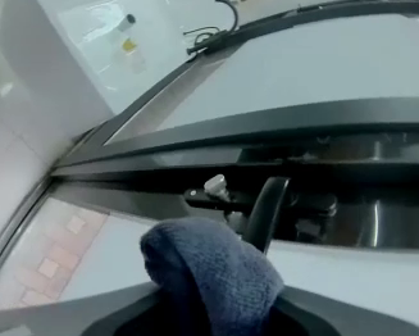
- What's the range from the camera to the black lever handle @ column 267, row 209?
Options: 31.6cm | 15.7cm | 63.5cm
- 15.7cm
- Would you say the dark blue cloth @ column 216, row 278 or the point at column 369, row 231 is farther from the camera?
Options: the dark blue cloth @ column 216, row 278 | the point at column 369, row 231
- the point at column 369, row 231
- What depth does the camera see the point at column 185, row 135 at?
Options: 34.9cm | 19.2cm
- 34.9cm
